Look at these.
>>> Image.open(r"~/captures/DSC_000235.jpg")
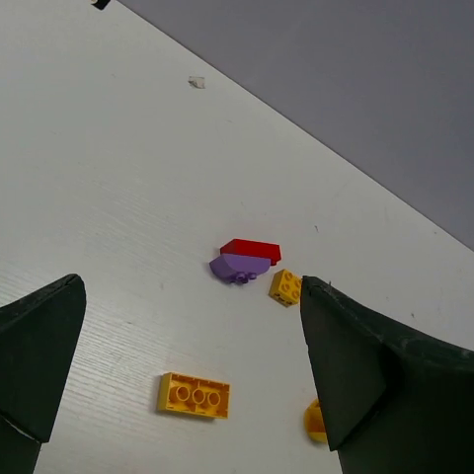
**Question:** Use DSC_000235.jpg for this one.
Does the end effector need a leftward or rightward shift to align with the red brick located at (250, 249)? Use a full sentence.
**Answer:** Relative to my fingers, the red brick located at (250, 249) is on my right.

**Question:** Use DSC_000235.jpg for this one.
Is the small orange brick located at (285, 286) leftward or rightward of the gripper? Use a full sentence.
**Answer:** To bring the tool in line with the small orange brick located at (285, 286), nudge it right.

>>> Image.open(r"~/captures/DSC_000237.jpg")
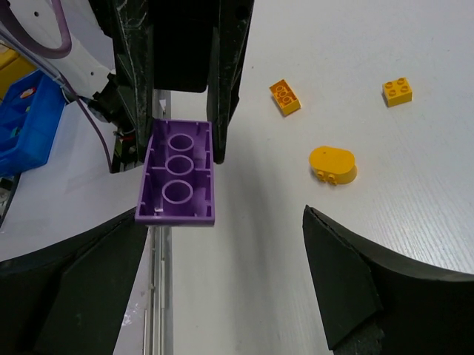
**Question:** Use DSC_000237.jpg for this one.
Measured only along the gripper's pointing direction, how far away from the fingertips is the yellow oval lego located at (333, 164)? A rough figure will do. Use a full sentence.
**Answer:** Looking down the gripper's axis, the fingertips are behind the yellow oval lego located at (333, 164) by 186 millimeters.

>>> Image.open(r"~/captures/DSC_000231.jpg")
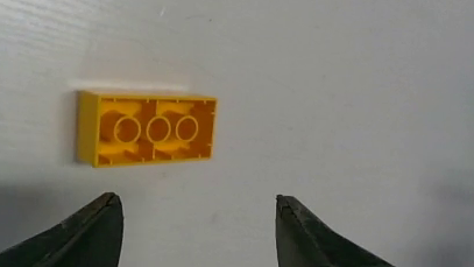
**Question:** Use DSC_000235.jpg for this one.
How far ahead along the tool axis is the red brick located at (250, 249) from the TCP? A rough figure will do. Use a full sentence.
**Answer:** The fingertips would draw level with the red brick located at (250, 249) after a forward move of 187 millimeters.

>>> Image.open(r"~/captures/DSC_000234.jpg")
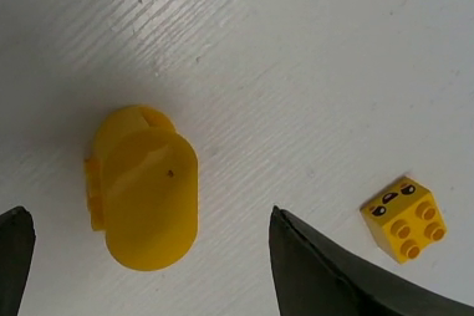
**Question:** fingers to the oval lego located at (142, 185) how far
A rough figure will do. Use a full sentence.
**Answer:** Right now, the oval lego located at (142, 185) is 40 millimeters from the gripper tips.

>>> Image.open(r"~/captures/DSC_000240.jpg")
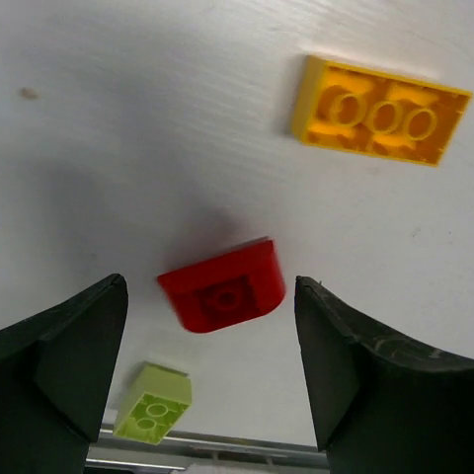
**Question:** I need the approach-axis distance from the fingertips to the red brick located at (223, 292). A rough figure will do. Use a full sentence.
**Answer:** The red brick located at (223, 292) lies ahead of the gripper tips, along the gripper axis, by 22 millimeters.

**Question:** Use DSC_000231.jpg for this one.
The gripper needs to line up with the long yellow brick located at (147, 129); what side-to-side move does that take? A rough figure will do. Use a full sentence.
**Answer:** To be in line with the long yellow brick located at (147, 129), the fingertips should slide 25 millimeters to the left.

